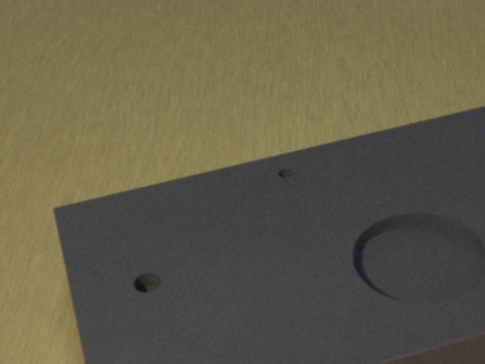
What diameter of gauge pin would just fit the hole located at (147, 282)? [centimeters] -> about 0.8 cm
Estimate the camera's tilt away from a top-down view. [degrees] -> about 53 degrees
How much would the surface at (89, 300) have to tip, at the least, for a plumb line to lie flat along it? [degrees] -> about 90 degrees
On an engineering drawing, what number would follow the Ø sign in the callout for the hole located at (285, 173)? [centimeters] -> about 0.5 cm
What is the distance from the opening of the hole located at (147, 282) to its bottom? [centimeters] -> about 0.6 cm
